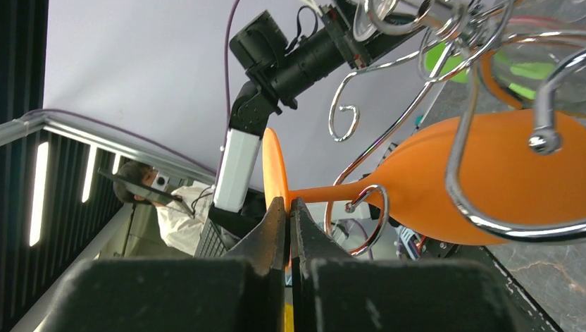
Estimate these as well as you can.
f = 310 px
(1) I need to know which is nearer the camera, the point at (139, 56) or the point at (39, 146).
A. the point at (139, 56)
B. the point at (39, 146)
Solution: A
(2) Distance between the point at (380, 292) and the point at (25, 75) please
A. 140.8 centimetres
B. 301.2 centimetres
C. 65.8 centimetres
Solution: B
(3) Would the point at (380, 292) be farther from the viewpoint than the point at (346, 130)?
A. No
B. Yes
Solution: A
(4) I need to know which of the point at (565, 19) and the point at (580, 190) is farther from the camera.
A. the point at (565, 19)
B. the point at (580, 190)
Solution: A
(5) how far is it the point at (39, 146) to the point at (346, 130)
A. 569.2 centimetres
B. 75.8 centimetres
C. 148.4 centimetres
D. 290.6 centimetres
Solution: D
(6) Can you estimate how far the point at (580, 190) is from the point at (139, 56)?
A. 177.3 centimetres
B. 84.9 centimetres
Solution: B
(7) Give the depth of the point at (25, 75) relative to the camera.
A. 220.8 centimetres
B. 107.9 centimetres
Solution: A
